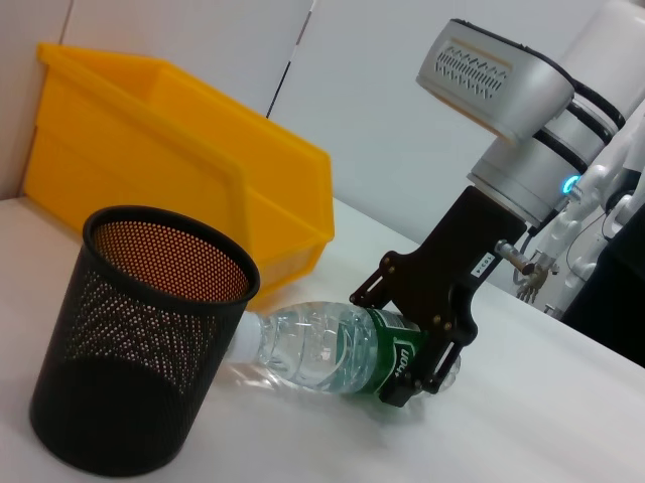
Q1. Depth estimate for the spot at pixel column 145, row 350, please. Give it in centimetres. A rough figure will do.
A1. The camera is 27 cm from the spot at pixel column 145, row 350.

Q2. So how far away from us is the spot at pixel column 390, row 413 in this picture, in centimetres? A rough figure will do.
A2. The camera is 44 cm from the spot at pixel column 390, row 413.

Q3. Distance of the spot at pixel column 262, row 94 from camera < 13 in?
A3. No.

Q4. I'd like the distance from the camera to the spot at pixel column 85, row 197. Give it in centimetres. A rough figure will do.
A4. Somewhere near 46 cm.

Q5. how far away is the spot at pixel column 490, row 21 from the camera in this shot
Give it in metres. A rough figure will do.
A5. The camera is 0.74 m from the spot at pixel column 490, row 21.

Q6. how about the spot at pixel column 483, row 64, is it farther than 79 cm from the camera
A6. No.

